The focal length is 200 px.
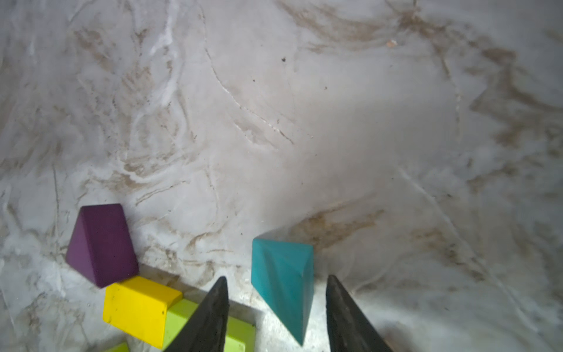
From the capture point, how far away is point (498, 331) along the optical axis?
0.092m

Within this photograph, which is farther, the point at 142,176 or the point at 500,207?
the point at 142,176

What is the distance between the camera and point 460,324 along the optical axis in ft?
0.318

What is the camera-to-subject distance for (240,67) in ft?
0.464

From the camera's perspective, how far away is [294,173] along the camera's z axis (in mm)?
126

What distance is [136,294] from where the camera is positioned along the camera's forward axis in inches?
5.52

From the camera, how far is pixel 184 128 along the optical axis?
0.154 meters

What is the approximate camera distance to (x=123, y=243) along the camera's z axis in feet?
0.517

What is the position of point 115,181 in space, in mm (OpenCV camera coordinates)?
(-143, 6, 174)

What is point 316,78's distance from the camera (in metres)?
0.125

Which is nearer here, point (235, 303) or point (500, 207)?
point (500, 207)

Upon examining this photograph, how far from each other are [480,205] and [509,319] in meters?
0.049

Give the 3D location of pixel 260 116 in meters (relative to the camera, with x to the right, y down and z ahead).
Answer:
(-0.012, -0.037, 0.135)

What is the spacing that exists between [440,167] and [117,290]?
0.736ft

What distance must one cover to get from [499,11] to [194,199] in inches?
8.00

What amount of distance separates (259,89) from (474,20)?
0.121m

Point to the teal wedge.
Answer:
(283, 274)

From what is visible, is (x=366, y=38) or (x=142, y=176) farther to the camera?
(x=142, y=176)
